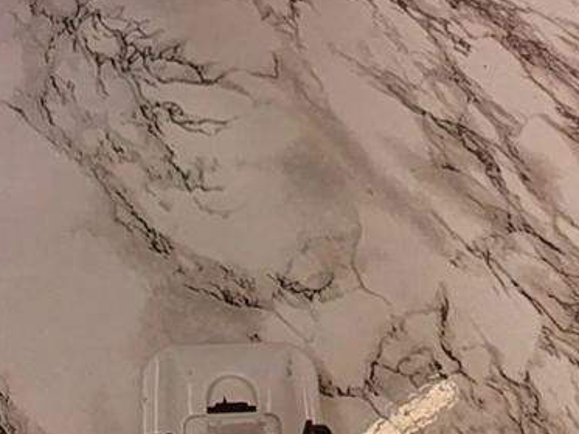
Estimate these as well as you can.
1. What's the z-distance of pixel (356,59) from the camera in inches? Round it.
9
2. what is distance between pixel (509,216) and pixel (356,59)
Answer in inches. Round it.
4
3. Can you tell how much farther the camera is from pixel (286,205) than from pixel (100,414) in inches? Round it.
2
